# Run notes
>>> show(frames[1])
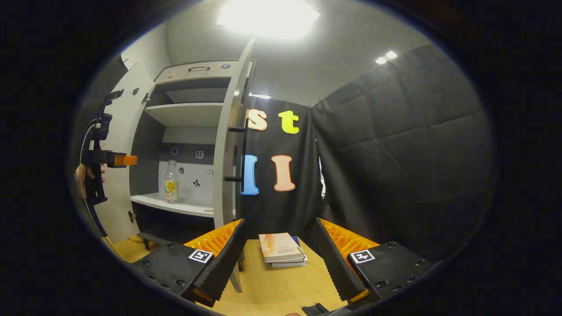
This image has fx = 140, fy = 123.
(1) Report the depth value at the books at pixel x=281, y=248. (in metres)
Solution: 0.556
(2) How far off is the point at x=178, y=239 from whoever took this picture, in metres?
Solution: 0.399
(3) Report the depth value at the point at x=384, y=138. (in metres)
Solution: 0.593
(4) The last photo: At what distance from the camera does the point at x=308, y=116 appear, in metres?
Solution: 1.305
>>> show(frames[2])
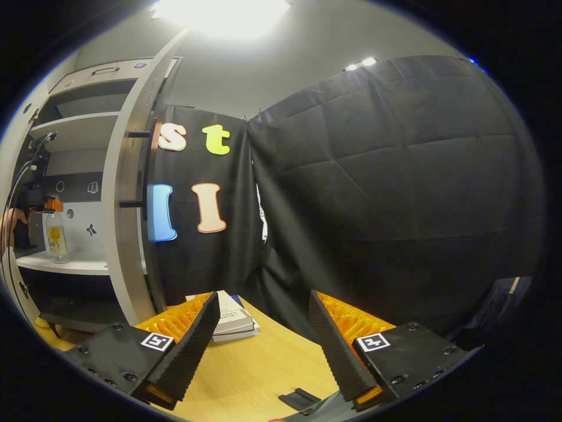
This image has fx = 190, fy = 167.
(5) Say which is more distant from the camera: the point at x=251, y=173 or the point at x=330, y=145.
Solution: point at x=251, y=173
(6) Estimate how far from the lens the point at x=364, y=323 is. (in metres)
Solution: 0.087
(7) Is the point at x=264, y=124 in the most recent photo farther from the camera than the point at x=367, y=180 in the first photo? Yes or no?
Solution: Yes
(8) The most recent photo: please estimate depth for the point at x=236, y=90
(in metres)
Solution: 1.195
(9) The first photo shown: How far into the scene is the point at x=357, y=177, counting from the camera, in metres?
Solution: 0.766
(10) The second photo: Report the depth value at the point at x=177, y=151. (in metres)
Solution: 0.877
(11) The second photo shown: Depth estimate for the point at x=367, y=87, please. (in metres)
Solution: 0.616
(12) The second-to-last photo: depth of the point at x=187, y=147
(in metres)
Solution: 0.650
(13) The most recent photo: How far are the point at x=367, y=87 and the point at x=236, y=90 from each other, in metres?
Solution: 1.068
